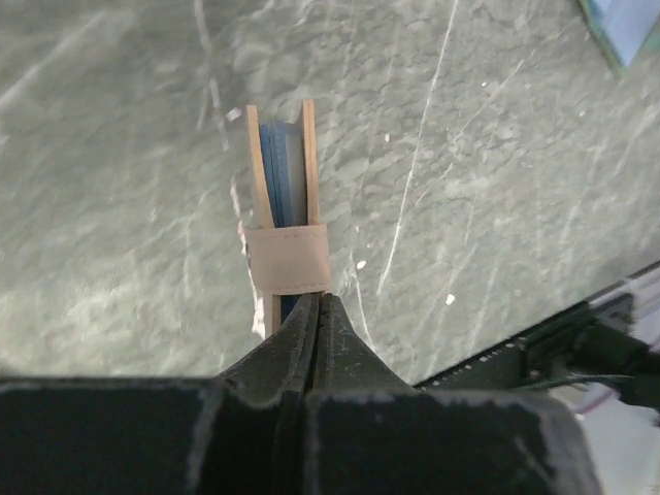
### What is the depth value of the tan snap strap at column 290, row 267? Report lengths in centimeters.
14.1 centimeters.

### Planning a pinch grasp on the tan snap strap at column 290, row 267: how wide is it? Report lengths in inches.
1.0 inches.

